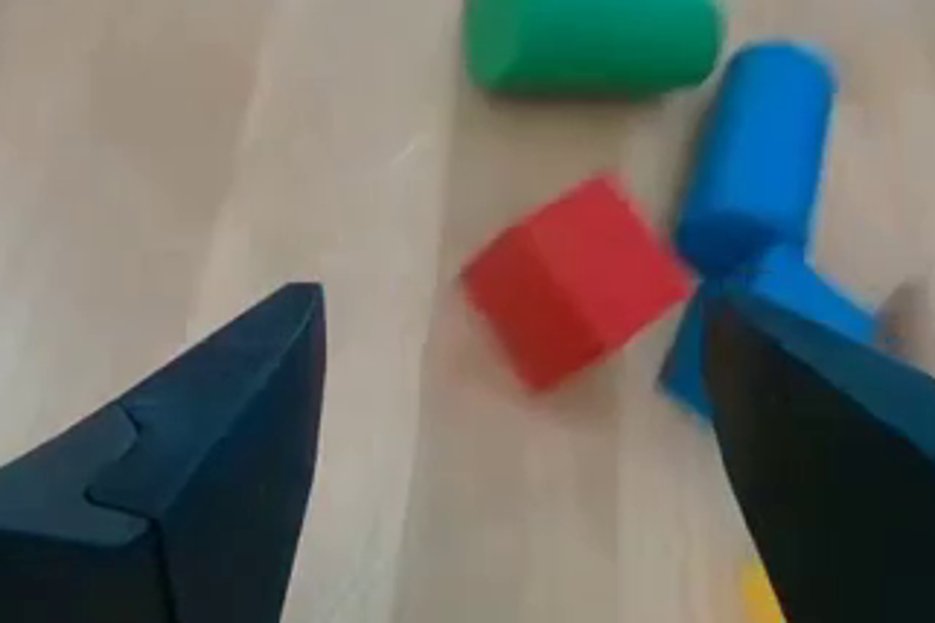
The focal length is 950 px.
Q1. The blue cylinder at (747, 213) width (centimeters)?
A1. 2.8 centimeters

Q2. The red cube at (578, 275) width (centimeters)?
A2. 3.8 centimeters

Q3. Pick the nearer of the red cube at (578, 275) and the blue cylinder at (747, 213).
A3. the red cube

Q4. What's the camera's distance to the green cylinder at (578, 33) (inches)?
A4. 8.7 inches

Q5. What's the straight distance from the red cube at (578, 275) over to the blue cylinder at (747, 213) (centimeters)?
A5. 5.4 centimeters

